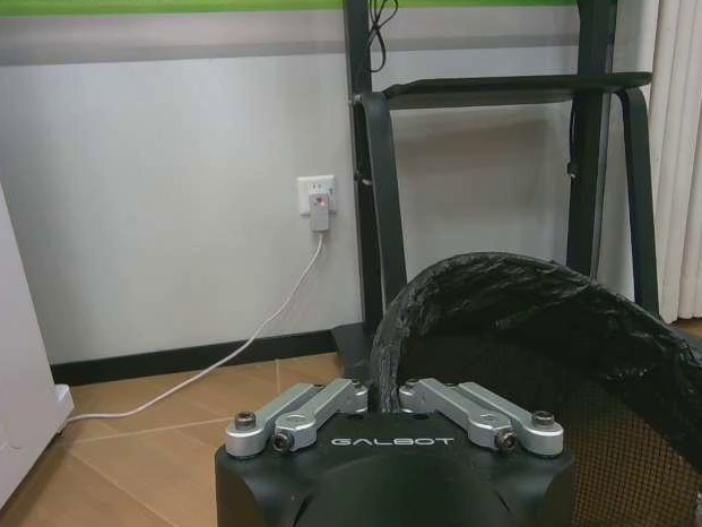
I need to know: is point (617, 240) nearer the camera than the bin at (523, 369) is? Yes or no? No.
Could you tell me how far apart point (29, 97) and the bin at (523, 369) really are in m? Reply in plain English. My estimate is 1.020 m.
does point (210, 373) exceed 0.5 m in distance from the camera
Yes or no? Yes.
